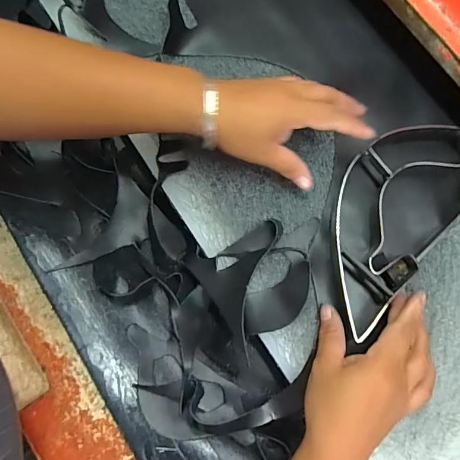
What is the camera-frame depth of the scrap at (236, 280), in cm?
37.3
